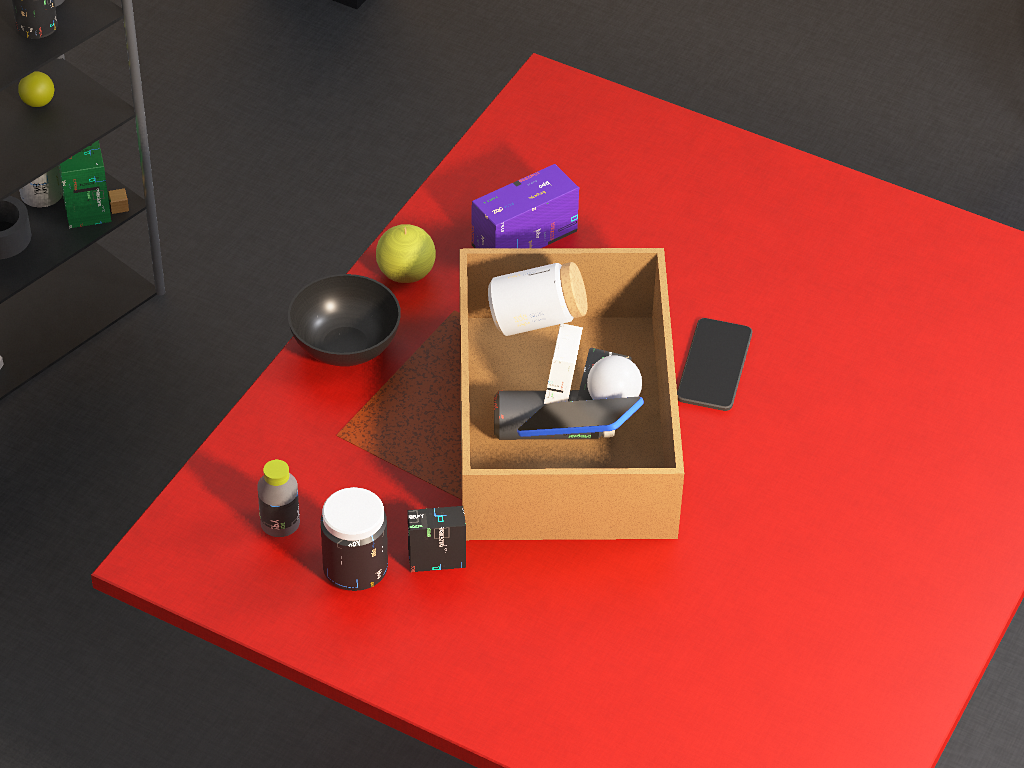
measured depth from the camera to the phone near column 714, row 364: 3.31 m
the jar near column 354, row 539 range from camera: 2.99 m
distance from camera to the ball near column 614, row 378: 3.13 m
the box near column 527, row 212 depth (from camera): 3.40 m
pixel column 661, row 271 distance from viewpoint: 3.26 m
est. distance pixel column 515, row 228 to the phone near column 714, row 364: 0.32 m
